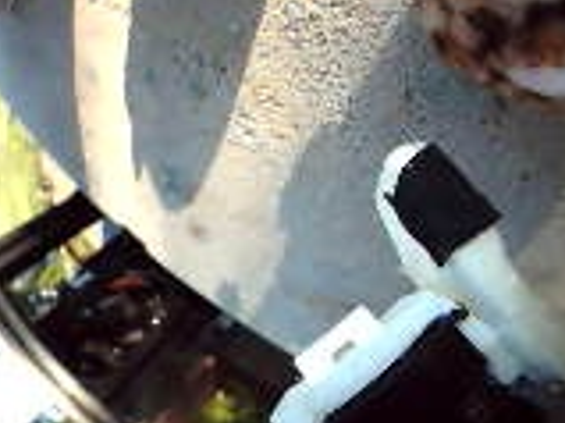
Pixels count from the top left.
[INFO] farther target (the spot at <90, 23>, the spot at <183, 268>): spot at <183, 268>
[INFO] farther target (the spot at <143, 311>, the spot at <26, 58>): spot at <143, 311>
[INFO] farther target (the spot at <133, 264>, the spot at <229, 311>): spot at <133, 264>
[INFO] 3D dist the spot at <183, 268> to the spot at <321, 62> (cm): 24
